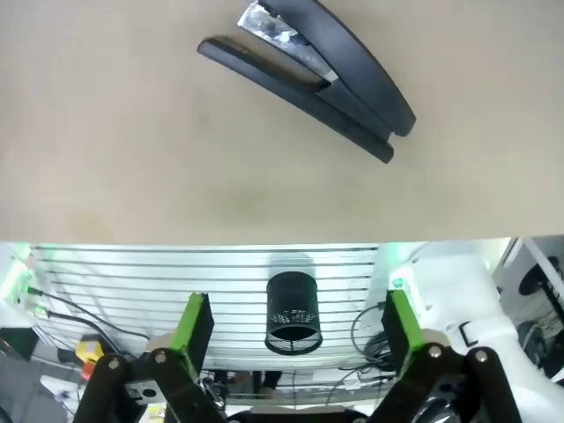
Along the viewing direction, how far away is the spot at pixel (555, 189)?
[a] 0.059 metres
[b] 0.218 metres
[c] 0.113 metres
[b]
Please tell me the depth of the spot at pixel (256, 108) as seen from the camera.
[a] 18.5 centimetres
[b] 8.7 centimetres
[a]
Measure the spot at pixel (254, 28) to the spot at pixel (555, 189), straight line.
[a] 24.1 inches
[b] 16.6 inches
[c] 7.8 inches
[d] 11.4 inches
[d]
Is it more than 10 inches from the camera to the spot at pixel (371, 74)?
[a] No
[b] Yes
[a]
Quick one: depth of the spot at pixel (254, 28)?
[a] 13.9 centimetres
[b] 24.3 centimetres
[a]
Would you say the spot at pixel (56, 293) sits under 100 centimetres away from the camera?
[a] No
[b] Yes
[b]
